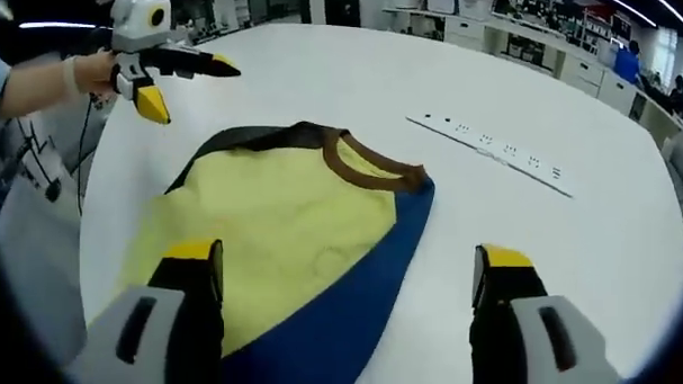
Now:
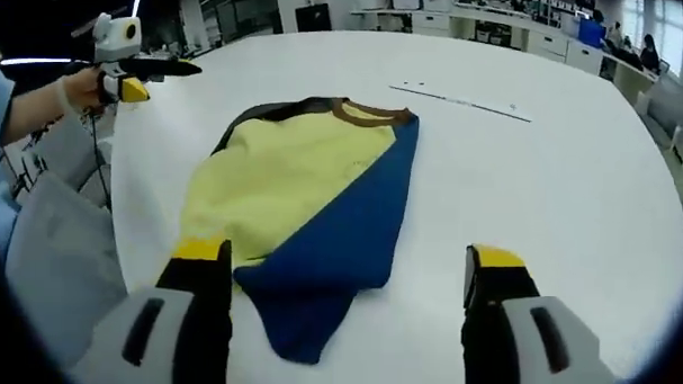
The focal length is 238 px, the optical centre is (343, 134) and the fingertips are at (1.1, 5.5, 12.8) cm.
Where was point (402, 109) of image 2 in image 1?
[415, 166]
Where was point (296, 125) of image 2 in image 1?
[273, 166]
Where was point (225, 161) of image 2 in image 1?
[175, 208]
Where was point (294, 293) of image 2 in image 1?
out of view
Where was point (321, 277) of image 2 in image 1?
out of view
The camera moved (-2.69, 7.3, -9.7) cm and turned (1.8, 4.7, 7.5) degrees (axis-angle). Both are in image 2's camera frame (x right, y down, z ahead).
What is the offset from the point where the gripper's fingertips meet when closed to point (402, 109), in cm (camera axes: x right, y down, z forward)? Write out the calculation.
In image 1: (415, 166)
Lens distortion: small
Without the rotation = (415, 166) rotated by (-1.8, -4.7, -7.5) degrees = (398, 165)
Shift in y = 165 - 109 = 56 px
Pixels from centre = 165 - 134 = 31 px
Depth = (focal length × move down - pixels from centre × move ahead) / shift = (238 × 7.3 - 31 × (-9.7)) / 56 = (1737.4 - (-300.7)) / 56 = 2038.1 / 56 = 36.4 cm
Right of the camera ≈ 9.2 cm
Down from the camera ≈ -3.9 cm
Offset = (right, down, depth) - fingertips = (9.2, -3.9, 36.4) - (1.1, 5.5, 12.8) = (8.1, -9.4, 23.6) cm
If I closed now, would that point be between the fingertips? no
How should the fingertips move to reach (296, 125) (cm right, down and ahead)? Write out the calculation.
In image 1: (273, 166)
Lens distortion: small
Without the rotation = (273, 166) rotated by (-1.8, -4.7, -7.5) degrees = (256, 185)
Shift in y = 185 - 125 = 60 px
Pixels from centre = 185 - 134 = 51 px
Depth = (focal length × move down - pixels from centre × move ahead) / shift = (238 × 7.3 - 51 × (-9.7)) / 60 = (1737.4 - (-494.7)) / 60 = 2232.1 / 60 = 37.2 cm
Right of the camera = (x - centre x) × depth / focal length = (296 - 343) × 37.2 / 238 = -7.3 cm
Down from the camera = (y - centre y) × depth / focal length = (125 - 134) × 37.2 / 238 = -1.4 cm
Offset = (right, down, depth) - fingertips = (-7.3, -1.4, 37.2) - (1.1, 5.5, 12.8) = (-8.4, -6.9, 24.4) cm
If I closed now, would that point be between the fingertips? no
